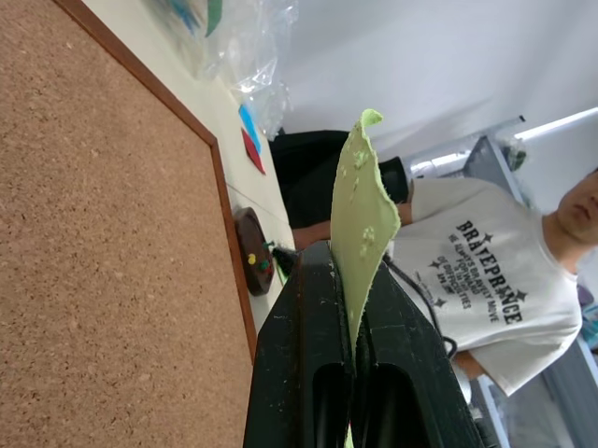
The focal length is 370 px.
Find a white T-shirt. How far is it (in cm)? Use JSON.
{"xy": [472, 246], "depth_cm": 86.2}
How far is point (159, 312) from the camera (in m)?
0.203
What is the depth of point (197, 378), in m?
0.221
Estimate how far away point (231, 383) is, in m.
0.263
